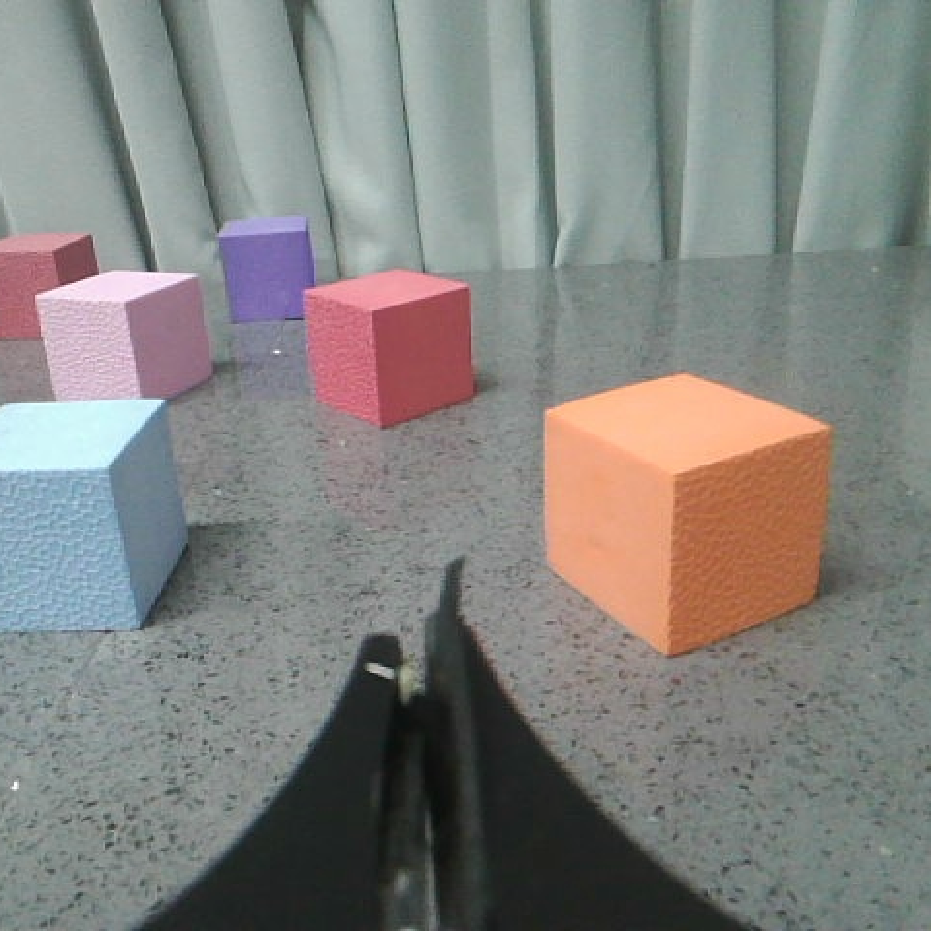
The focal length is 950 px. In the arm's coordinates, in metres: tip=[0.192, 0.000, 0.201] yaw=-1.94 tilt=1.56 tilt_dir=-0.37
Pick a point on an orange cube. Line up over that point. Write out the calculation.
Orange cube: at (685, 505)
Where the gripper would land: below the image
Offset right in the image ≈ 0.069 m
Offset up in the image ≈ 0.141 m
Image right, in the arm's axes = (cos(yaw), sin(yaw)) = (cos(-1.94), sin(-1.94)) = (-0.361, -0.933)
Image up, in the arm's axes = (-sin(yaw), cos(yaw)) = (0.933, -0.361)
Move = offset right × image right + offset up × image up = 0.069 × (-0.361, -0.933) + 0.141 × (0.933, -0.361) = (0.107, -0.115) m
New position = tip + move = (0.192, 0.000) + (0.107, -0.115) = (0.299, -0.115) m
Length of the move = √(0.107² + (-0.115)²) = 0.157 m
Lined up before the move (within 0.02 m)? 0.157 ≥ 0.02, so no
